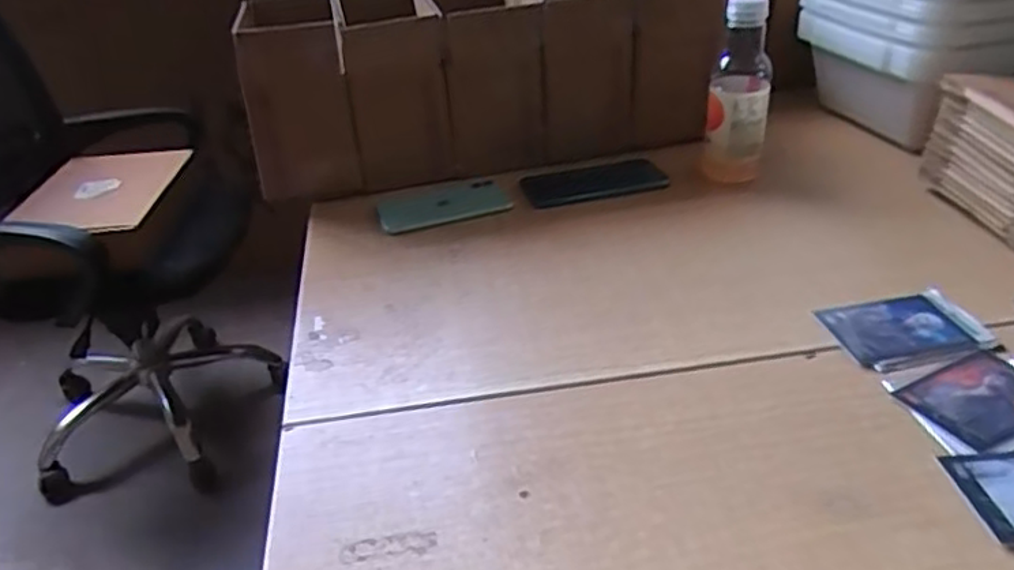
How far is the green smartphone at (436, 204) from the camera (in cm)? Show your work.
Edges: (377, 219), (506, 192)
Actual size across the line of sight ≈ 14.9 cm
Size in the image = √((506 − 377)² + (219 − 192)²) = 132 px
Focal length ≈ 760 px
Distance = focal length × actual size / size in the image = 760 × 14.9 / 132 = 85.8 cm
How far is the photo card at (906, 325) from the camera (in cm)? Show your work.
Edges: (814, 312), (999, 344)
Actual size across the line of sight ≈ 15.0 cm
Size in the image = √((999 − 814)² + (344 − 312)²) = 188 px
Distance = focal length × actual size / size in the image = 760 × 15.0 / 188 = 60.6 cm
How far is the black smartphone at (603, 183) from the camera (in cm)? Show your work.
Edges: (523, 194), (662, 171)
Actual size across the line of sight ≈ 16.3 cm
Size in the image = √((662 − 523)² + (194 − 171)²) = 141 px
Distance = focal length × actual size / size in the image = 760 × 16.3 / 141 = 87.9 cm
